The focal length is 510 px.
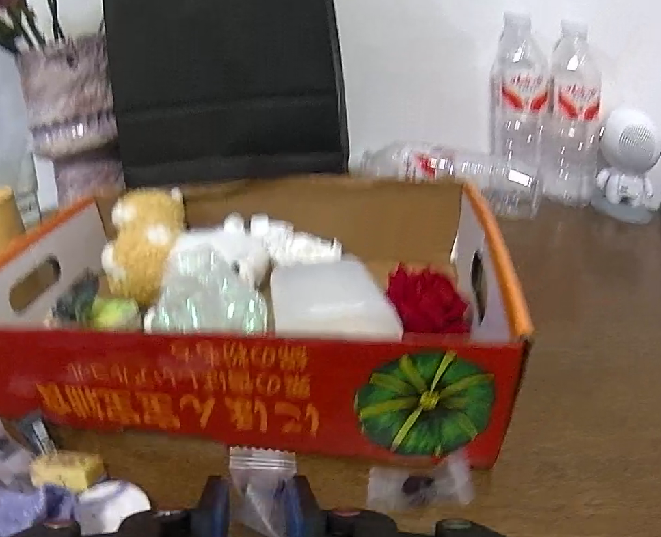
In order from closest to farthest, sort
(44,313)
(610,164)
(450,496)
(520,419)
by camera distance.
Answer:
(450,496) < (520,419) < (44,313) < (610,164)

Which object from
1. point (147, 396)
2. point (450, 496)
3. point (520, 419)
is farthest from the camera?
point (520, 419)

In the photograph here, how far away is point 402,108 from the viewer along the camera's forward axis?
60.9 centimetres

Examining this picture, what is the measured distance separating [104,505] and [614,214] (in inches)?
23.43

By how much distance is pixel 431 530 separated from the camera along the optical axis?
0.187 metres

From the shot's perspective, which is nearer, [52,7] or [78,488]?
[78,488]

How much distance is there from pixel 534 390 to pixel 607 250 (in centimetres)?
26.0

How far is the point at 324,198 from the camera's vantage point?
1.321ft

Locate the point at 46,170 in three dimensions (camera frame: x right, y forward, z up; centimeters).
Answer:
(-40.9, 66.2, 16.3)

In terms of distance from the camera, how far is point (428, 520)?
191mm

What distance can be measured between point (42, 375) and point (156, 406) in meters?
0.067

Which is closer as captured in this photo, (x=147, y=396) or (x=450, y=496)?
(x=450, y=496)

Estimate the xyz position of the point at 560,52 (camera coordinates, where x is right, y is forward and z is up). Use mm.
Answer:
(273, 517, 263)

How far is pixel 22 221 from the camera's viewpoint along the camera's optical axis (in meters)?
0.567

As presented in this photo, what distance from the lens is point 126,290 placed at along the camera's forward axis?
0.337 meters

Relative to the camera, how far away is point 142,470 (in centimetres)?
21.9

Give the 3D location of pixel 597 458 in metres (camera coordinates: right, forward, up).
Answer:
(0.137, 0.218, -0.086)

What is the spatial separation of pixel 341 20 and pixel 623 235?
1.312ft

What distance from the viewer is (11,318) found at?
31.2cm

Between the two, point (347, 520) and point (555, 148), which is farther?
point (555, 148)

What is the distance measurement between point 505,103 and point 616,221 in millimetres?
183

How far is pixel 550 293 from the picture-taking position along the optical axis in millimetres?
370

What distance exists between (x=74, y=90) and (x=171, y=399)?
0.471 metres
